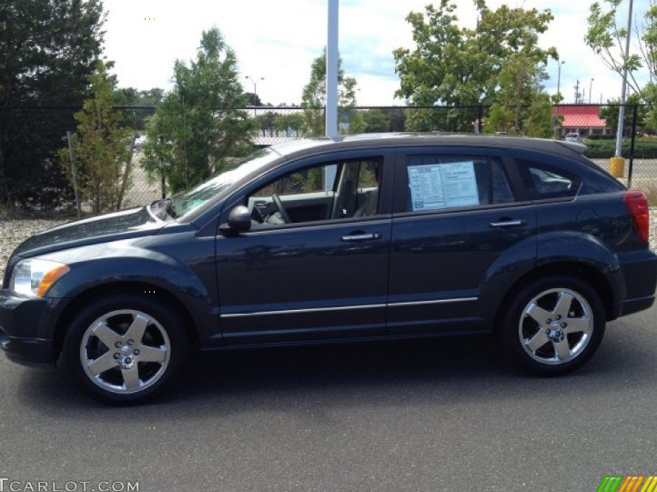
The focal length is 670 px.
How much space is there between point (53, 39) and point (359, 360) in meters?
9.19

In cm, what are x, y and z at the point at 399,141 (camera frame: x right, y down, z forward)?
(51, -75, 479)

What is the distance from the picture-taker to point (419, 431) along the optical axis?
3987 millimetres

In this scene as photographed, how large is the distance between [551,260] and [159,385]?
2.79 meters

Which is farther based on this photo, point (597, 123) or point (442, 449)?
point (597, 123)

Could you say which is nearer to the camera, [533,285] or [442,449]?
[442,449]

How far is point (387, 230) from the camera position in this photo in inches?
179

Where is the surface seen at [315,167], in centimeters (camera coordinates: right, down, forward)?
(-9, -55, 471)

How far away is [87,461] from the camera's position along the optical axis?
3.67 meters

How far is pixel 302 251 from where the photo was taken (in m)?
4.44

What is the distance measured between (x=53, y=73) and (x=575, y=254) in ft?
32.9

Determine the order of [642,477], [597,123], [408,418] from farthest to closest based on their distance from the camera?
[597,123] > [408,418] > [642,477]

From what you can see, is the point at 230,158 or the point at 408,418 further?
the point at 230,158

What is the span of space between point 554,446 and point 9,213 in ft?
32.9

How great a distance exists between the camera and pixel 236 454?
3.73 m

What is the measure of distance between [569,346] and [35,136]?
9.95 meters

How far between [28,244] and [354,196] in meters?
2.39

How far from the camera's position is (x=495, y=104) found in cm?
1136

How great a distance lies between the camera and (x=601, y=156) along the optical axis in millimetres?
31282

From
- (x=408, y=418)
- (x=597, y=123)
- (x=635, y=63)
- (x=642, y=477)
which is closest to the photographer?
(x=642, y=477)

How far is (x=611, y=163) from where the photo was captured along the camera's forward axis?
19192mm

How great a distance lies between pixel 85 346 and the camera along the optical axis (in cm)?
428

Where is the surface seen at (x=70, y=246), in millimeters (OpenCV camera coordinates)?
(-1711, 6, 4445)
